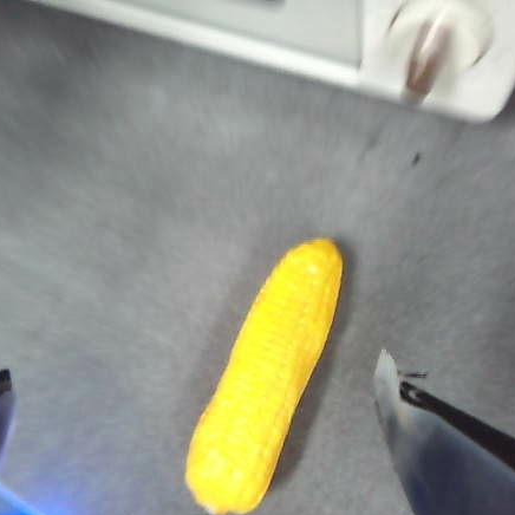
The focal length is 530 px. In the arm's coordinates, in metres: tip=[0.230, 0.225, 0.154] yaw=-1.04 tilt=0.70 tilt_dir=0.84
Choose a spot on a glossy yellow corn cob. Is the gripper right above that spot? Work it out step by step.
Glossy yellow corn cob: pixel (241, 431)
Going straight down, the gripper lands at: (267, 414)
Offset right in the image ≈ -0.006 m
Offset up in the image ≈ -0.009 m
Image right, in the arm's axes = (cos(yaw), sin(yaw)) = (cos(-1.04), sin(-1.04)) = (0.506, -0.862)
Image up, in the arm's axes = (-sin(yaw), cos(yaw)) = (0.862, 0.506)
Move = offset right × image right + offset up × image up = -0.006 × (0.506, -0.862) + (-0.009) × (0.862, 0.506) = (-0.011, 0.001) m
Goal = tip + move = (0.230, 0.225) + (-0.011, 0.001) = (0.219, 0.226) m
Distance to move = √((-0.011)² + 0.001²) = 0.011 m
Lined up (within 0.02 m)? 0.011 < 0.02, so yes
